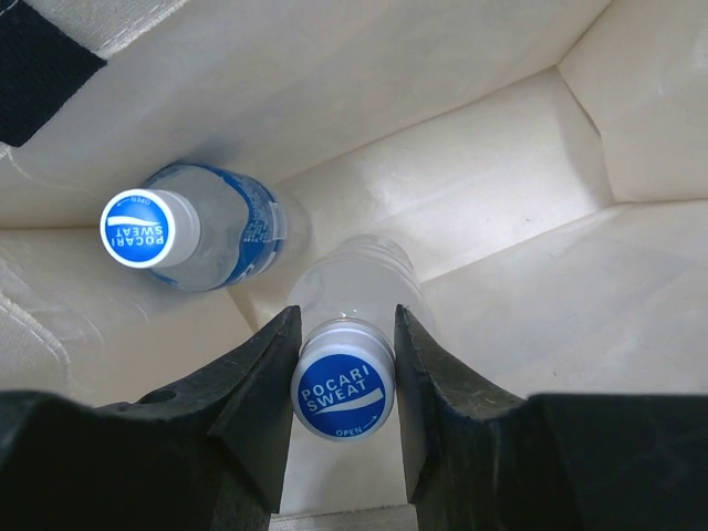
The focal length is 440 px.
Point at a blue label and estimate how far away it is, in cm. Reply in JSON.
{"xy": [340, 392], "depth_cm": 11.9}
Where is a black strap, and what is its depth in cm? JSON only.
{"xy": [45, 66], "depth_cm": 11.9}
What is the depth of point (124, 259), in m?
0.162
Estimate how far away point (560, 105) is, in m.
0.336
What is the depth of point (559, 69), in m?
0.325
